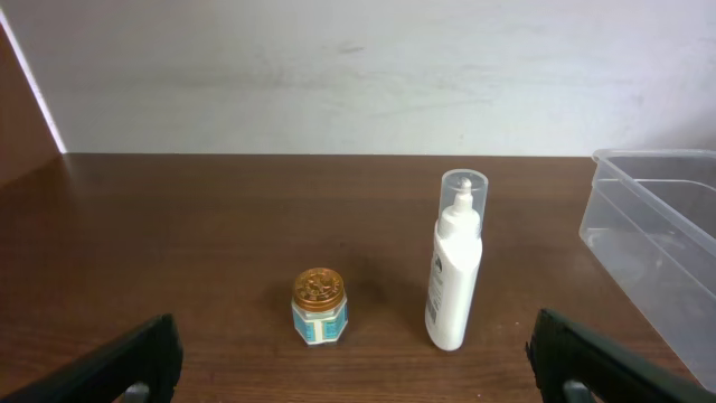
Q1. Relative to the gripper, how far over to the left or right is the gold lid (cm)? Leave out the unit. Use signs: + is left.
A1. 3.0

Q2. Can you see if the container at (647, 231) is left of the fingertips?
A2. No

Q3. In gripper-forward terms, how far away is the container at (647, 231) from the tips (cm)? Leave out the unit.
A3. 19.9

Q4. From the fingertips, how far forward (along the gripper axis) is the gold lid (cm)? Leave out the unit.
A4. 14.5

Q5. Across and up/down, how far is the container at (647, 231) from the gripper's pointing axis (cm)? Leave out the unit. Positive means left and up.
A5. -25.0, -8.7

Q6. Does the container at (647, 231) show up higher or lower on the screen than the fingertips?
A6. Higher

